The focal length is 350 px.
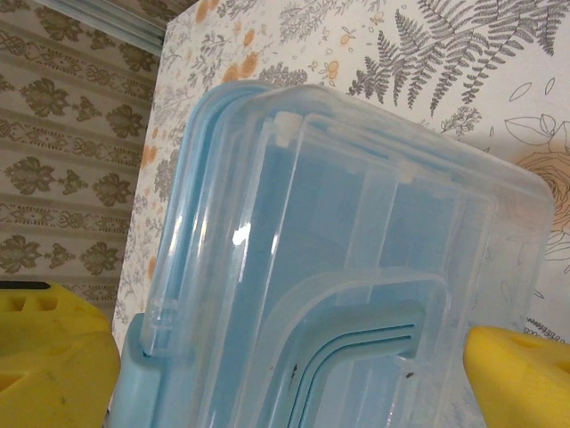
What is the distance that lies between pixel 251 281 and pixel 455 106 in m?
0.190

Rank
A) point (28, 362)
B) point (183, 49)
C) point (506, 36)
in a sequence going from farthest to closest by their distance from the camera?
point (183, 49) → point (506, 36) → point (28, 362)

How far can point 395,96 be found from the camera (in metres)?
0.254

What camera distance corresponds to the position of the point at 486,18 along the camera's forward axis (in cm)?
21.2

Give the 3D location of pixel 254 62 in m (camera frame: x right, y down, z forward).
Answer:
(-0.039, -0.175, 0.403)

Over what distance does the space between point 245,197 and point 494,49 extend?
19.9 cm

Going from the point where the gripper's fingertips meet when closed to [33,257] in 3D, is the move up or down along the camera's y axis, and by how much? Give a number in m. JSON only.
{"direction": "down", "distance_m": 0.044}

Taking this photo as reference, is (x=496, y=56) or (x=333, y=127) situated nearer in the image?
(x=333, y=127)

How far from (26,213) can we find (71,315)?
0.573 metres

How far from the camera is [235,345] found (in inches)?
3.93

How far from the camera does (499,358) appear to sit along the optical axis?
3.15 inches

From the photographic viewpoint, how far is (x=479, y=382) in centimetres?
8.8

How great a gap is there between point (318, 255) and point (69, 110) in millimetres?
706

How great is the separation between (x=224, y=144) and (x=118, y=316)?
2.106 ft

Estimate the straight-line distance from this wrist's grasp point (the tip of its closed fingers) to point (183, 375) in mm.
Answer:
34

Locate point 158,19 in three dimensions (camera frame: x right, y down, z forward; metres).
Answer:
(-0.247, -0.373, 0.661)

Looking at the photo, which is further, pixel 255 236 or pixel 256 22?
pixel 256 22

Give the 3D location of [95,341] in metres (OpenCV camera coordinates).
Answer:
(-0.047, 0.031, 0.084)

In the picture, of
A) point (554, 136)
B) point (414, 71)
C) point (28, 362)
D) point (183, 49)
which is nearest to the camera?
point (28, 362)

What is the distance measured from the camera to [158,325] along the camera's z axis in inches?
3.92

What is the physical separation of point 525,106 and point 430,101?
5.8 centimetres

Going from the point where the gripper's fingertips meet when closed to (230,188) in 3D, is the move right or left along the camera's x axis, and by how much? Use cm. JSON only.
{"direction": "left", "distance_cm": 1.7}

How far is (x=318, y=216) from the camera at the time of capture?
10.3 centimetres

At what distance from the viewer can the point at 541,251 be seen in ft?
0.562

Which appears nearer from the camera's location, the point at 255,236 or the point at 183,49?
the point at 255,236

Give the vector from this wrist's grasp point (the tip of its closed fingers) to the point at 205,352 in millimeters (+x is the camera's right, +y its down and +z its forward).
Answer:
(-25, 4, 6)

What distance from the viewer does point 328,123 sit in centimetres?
10.0
